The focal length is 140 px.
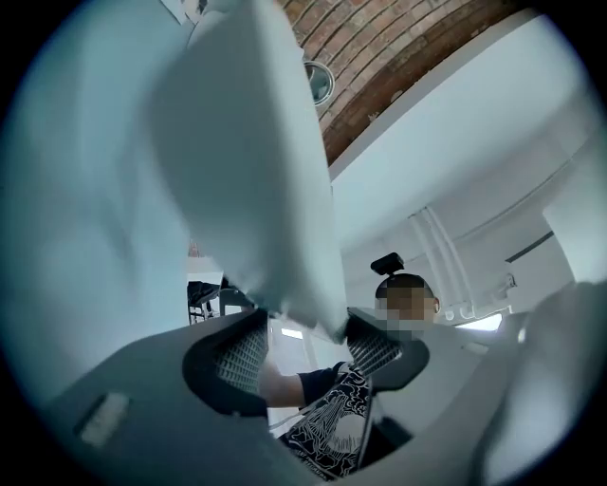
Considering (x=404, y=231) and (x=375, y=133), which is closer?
(x=375, y=133)

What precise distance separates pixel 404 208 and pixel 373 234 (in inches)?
24.65

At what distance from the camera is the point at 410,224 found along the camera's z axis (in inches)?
66.58

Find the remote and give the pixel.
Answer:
(247, 170)

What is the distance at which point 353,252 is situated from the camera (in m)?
2.53

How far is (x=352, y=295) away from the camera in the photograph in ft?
8.20

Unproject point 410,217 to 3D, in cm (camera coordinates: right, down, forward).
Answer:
(136.8, -27.6, 161.3)

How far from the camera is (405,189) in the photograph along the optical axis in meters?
0.93

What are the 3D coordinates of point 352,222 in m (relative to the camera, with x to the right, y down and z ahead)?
(0.438, -0.153, 1.285)

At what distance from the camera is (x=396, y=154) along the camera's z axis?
59.3cm

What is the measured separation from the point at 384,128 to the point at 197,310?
3361 mm

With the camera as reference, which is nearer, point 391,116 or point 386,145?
point 391,116

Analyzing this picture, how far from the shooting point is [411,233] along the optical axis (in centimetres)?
168.1

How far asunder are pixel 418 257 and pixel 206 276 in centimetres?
276.9

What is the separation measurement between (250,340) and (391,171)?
95.0 cm

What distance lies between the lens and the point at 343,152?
64.1cm

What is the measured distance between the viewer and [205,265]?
1486 mm

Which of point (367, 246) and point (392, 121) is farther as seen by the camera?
point (367, 246)
